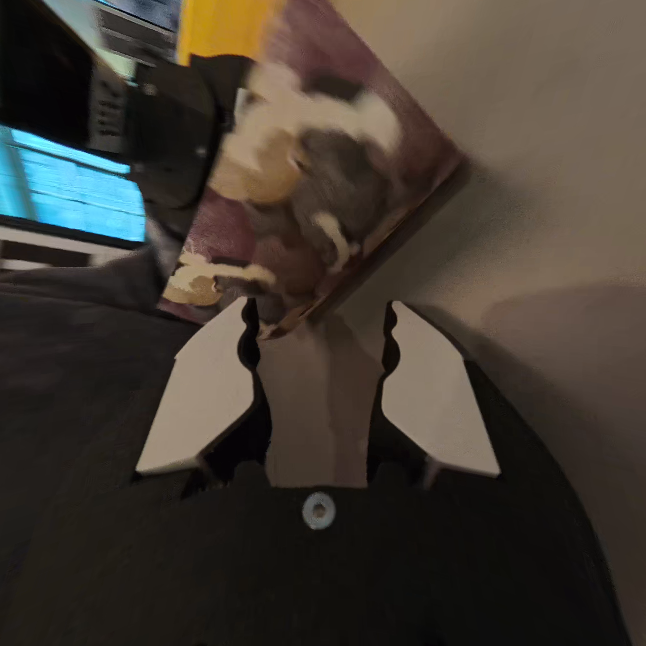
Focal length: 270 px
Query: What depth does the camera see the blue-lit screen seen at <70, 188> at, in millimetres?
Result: 3619
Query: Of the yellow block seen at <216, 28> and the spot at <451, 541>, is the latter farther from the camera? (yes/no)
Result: no
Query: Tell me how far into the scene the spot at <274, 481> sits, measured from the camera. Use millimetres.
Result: 258
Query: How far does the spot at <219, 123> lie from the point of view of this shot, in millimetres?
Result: 151
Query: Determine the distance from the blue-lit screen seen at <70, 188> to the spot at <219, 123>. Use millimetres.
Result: 5085
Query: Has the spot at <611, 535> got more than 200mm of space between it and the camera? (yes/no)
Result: no
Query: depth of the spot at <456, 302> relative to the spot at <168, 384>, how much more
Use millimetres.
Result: 38
